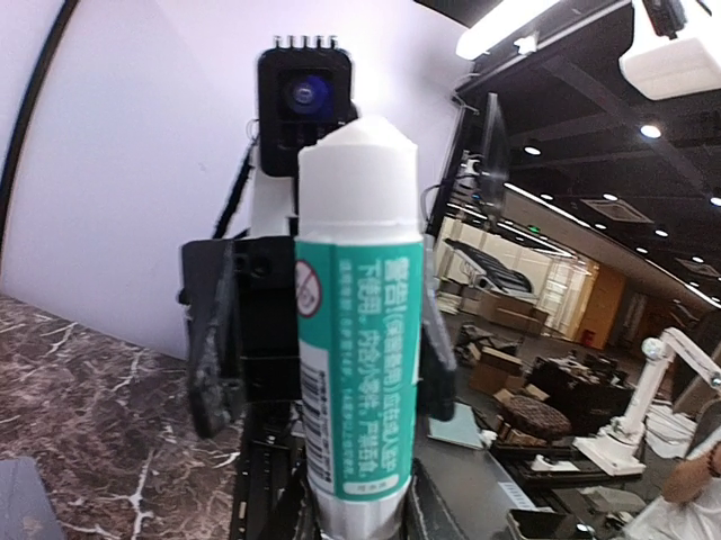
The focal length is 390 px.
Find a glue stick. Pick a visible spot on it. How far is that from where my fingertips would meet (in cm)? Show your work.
Where the fingertips would meet: pixel (360, 476), depth ≈ 9.2 cm
Glue stick: pixel (358, 244), depth ≈ 6.3 cm
Ahead = object depth - fingertip depth = 6.3 - 9.2 = -2.9 cm
Right of the fingertips ≈ -0.1 cm
Down from the fingertips ≈ -5.8 cm
Straight-line distance = √(ahead² + right² + down²) = √((-2.9)² + (-0.1)² + (-5.8)²) = 6.5 cm
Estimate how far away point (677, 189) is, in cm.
316.0
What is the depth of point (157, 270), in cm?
76.6
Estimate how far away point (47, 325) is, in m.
0.612
